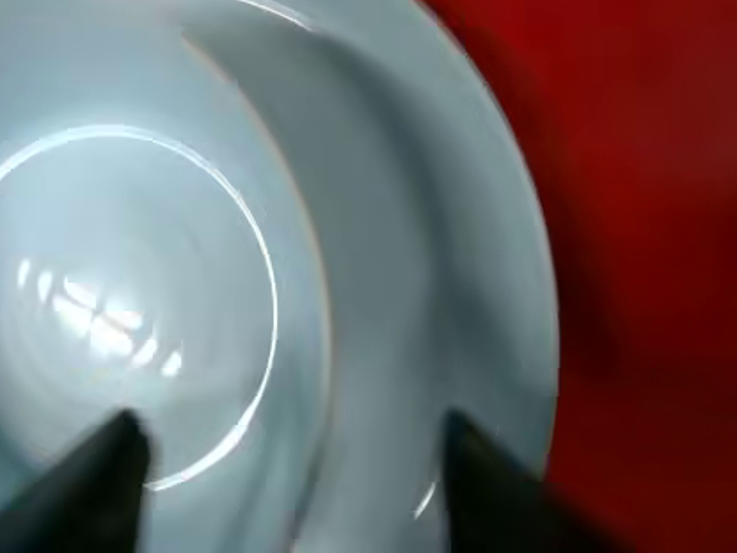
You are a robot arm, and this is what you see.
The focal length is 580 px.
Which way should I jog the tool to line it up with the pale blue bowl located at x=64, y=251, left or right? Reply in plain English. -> Pretty sure it's left.
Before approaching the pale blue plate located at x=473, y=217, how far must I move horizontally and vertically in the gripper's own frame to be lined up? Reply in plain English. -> Move the gripper 37 millimeters right and 24 millimeters up.
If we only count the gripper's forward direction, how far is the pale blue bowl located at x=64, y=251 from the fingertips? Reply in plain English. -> 55 millimeters more.
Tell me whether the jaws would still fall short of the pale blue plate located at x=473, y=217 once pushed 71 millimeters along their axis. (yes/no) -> No
